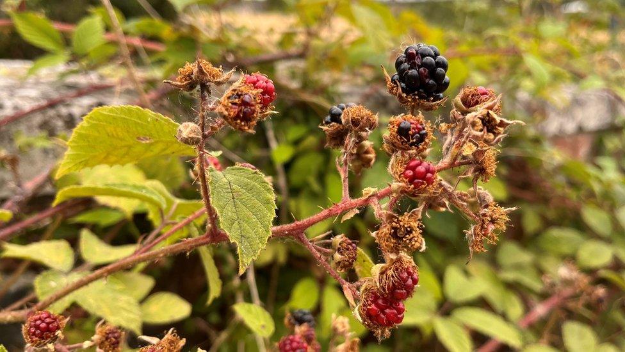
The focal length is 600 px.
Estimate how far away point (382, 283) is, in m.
0.166
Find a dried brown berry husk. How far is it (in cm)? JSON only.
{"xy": [199, 75], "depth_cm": 15.8}
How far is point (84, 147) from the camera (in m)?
0.187
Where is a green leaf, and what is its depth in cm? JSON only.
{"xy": [120, 138], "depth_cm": 18.5}
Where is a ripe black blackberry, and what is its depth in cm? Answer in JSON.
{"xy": [422, 72], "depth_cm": 17.9}
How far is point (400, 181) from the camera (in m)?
0.170
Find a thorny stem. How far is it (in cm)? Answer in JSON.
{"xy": [202, 156], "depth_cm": 16.2}
